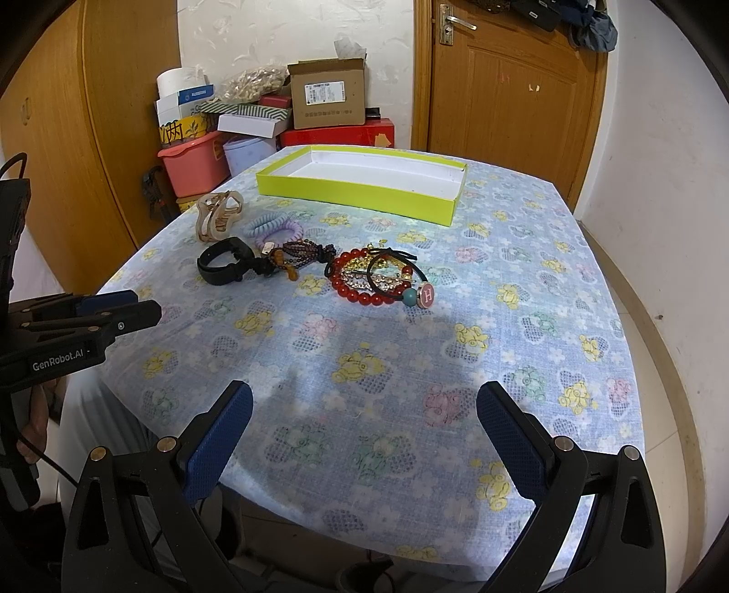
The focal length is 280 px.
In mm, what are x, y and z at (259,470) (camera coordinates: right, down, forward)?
(-58, 92, 131)

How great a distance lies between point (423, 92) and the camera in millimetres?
812

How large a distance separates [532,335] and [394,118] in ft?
3.43

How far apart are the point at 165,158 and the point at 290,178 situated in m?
0.78

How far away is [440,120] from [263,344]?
1074mm

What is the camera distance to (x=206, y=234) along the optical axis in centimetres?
27.7

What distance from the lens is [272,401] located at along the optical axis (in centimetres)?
16.3

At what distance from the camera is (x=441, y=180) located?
38.7 centimetres

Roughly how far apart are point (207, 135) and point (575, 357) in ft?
3.52

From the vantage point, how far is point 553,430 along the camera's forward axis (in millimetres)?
138

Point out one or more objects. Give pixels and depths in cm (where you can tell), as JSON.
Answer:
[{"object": "blue floral cloth", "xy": [524, 283], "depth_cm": 23.2}, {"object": "dark beaded bracelet", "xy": [303, 254]}, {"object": "empty yellow-green tray", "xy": [360, 192], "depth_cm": 31.0}, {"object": "black hair tie", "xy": [401, 274]}, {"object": "red bead bracelet", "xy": [367, 280]}, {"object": "black wristband", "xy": [224, 261]}]

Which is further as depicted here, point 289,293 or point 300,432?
point 289,293

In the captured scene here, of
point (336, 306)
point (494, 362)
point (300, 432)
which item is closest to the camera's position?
point (300, 432)

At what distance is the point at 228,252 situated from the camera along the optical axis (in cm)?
27.5

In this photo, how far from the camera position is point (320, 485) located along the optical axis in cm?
12.7

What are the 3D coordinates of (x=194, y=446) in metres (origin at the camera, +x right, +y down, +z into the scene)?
(-0.047, 0.040, 0.061)

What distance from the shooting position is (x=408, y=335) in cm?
19.7

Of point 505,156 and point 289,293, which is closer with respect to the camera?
point 289,293
